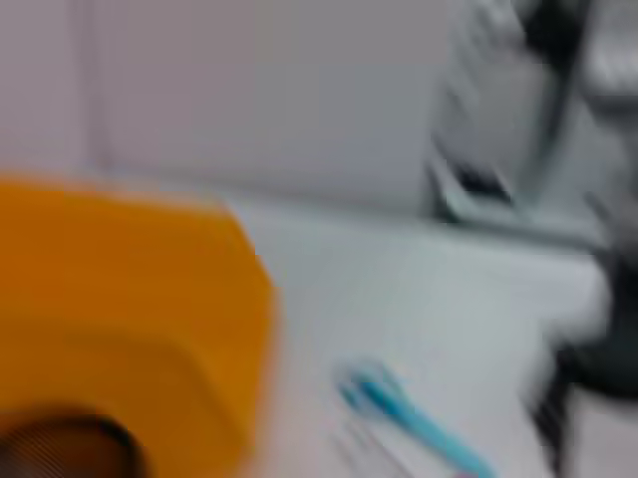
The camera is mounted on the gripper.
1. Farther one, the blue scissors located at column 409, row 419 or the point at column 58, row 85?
The point at column 58, row 85 is further.
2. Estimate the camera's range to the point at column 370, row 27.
About 0.633 m from the camera.
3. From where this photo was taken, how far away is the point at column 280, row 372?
Roughly 0.422 m.
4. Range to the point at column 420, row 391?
Around 0.421 m.
